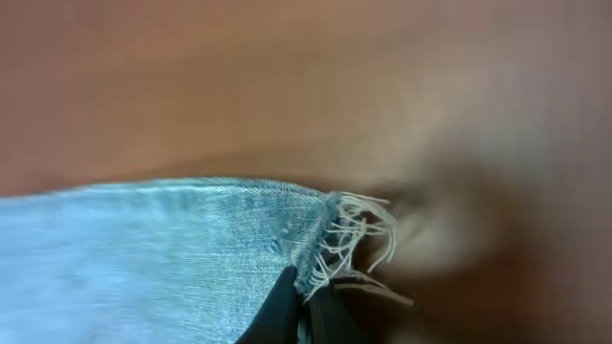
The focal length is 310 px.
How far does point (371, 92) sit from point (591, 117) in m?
0.062

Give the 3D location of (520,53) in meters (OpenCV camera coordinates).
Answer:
(0.065, -0.035, 0.091)

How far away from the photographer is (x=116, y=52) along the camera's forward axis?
179mm

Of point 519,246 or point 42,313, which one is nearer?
point 519,246

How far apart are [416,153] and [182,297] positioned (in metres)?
0.117

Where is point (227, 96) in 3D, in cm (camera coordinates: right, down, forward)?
(-3.4, -3.4, 13.9)

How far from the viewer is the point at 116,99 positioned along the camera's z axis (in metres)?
0.174

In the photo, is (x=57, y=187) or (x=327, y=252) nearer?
(x=327, y=252)

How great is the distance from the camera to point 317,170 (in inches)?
4.59

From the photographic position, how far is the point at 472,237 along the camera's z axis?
0.093 metres

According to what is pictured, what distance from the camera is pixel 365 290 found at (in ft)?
0.348

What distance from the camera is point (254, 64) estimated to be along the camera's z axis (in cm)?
13.4

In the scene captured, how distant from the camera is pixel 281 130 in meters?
0.125

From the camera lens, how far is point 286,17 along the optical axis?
12.9 centimetres

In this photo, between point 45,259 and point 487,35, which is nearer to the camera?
point 487,35

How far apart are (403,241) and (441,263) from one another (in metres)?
0.013

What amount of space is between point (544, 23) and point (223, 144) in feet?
0.395
